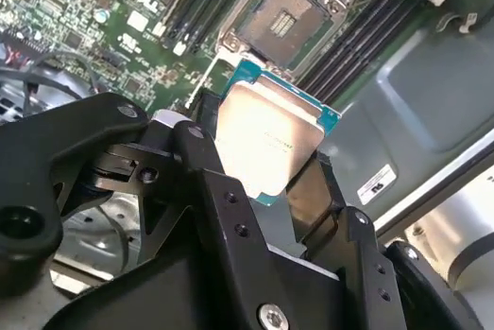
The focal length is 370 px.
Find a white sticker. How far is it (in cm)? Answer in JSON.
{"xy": [384, 178], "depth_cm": 25.1}
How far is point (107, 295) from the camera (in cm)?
6.1
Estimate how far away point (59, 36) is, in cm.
30.5
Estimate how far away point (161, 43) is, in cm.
31.0
